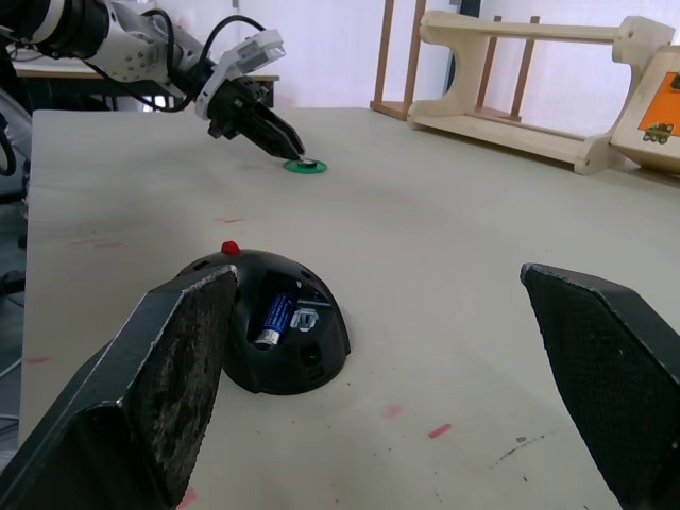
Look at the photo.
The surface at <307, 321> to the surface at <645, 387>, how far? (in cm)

14.1

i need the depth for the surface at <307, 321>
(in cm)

18.9

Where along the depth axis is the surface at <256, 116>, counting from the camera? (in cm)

44.7

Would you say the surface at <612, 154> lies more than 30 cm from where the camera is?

yes

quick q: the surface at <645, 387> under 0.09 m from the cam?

yes

